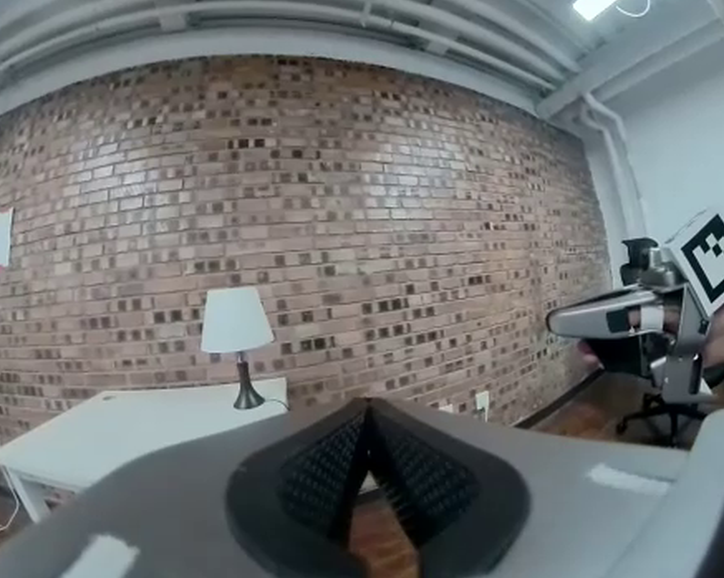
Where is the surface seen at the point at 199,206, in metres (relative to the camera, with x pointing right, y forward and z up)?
(-0.660, 0.875, 0.329)

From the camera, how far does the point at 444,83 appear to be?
4.360 ft

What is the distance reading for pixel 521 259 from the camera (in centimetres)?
142.4

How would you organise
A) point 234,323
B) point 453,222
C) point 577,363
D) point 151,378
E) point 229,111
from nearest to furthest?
point 234,323
point 151,378
point 229,111
point 453,222
point 577,363

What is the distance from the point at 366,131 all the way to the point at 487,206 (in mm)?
827

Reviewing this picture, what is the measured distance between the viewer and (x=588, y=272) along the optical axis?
175.7cm

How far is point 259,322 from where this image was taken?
681 mm

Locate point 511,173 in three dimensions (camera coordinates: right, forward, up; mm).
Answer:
(1028, 1456, 787)

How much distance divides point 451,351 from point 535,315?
2.439ft

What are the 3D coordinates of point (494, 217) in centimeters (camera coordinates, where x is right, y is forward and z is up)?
(80.4, 136.6, 42.5)

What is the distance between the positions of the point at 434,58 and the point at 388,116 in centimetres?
80.1

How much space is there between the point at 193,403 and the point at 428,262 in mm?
1134

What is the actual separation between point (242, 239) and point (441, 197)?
0.998 meters

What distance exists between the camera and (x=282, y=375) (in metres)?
0.959

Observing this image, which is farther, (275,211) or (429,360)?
(429,360)

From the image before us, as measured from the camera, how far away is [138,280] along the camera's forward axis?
78.9cm

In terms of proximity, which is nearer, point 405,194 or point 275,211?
point 275,211

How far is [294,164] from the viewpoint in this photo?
1002 millimetres

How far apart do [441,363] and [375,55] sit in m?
1.832

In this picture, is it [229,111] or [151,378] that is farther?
[229,111]

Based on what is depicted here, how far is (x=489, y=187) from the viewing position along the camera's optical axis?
1369mm

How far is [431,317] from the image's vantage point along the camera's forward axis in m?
1.185

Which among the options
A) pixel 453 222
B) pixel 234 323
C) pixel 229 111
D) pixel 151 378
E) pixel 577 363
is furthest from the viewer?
pixel 577 363
